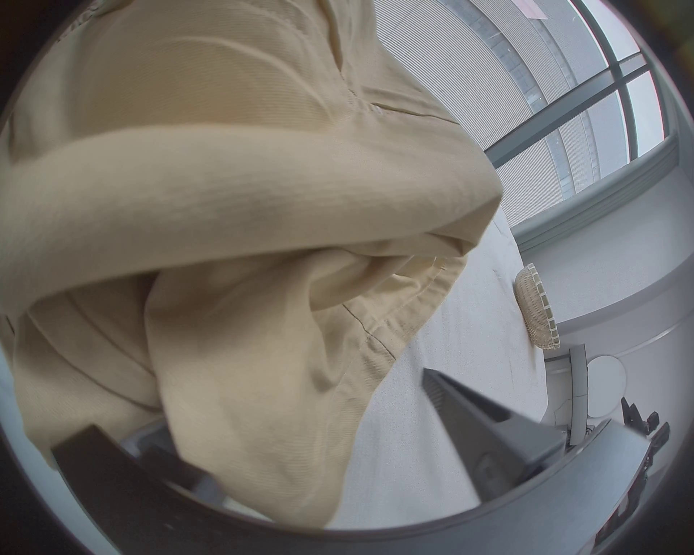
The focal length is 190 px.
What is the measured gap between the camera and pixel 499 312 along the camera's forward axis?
295 millimetres

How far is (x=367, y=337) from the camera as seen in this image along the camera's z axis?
10.5 centimetres

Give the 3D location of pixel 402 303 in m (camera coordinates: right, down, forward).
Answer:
(0.042, 0.019, 0.136)

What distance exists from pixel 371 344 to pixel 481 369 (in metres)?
0.207

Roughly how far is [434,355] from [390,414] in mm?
71

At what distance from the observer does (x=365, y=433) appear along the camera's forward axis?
0.097m

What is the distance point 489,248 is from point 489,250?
1.9 centimetres

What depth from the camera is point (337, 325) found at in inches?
3.80

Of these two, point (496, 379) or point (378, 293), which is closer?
point (378, 293)

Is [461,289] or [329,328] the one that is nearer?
[329,328]

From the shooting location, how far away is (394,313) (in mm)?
127

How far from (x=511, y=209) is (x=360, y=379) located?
1865mm

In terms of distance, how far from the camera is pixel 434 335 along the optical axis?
0.165 m

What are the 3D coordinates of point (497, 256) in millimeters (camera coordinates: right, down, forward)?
(402, -56, 413)

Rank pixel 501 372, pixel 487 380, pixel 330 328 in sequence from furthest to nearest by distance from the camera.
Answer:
pixel 501 372 > pixel 487 380 > pixel 330 328

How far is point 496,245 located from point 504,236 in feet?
1.084

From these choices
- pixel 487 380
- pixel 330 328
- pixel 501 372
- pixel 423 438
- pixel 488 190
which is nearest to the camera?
pixel 488 190

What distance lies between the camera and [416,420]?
121 mm

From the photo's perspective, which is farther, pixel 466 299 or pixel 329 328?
pixel 466 299

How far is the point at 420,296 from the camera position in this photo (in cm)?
15.1

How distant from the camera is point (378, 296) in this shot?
0.126 metres

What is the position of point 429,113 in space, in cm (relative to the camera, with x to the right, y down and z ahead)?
(4.1, -8.0, 6.8)

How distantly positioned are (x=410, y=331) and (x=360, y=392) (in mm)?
56
